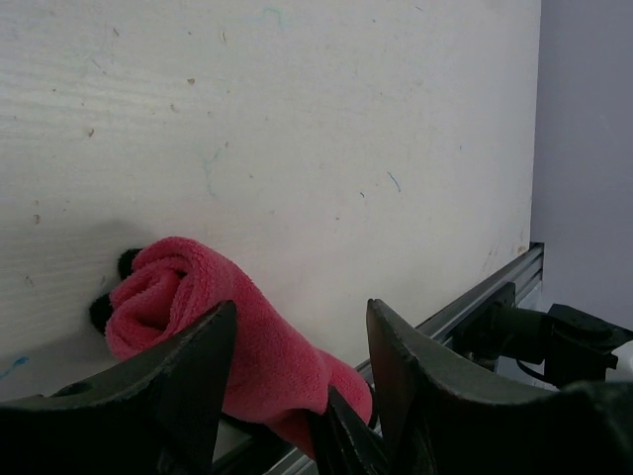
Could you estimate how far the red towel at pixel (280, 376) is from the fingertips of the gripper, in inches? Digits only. 1.3
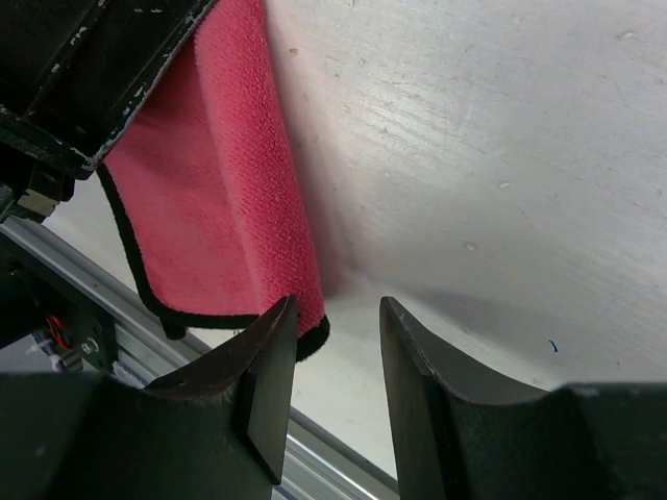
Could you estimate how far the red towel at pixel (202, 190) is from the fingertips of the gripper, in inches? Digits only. 3.3
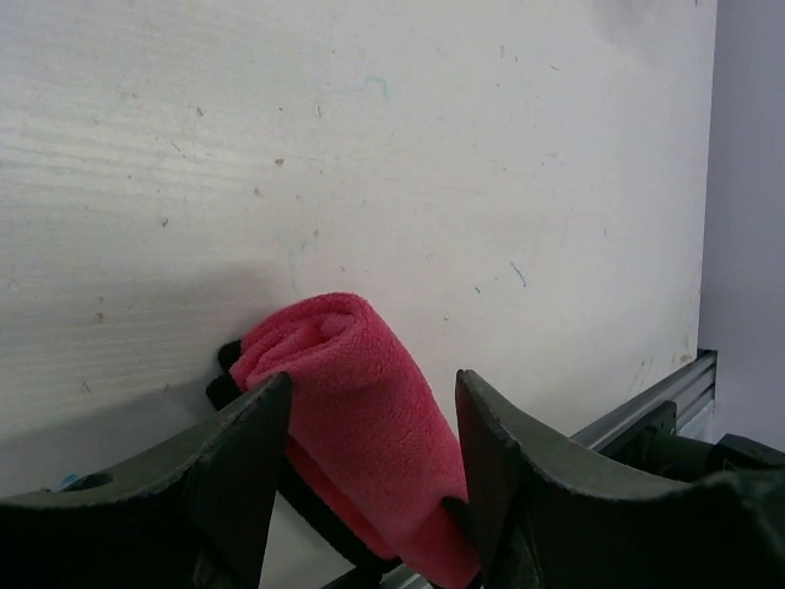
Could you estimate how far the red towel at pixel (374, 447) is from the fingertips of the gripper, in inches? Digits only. 1.2
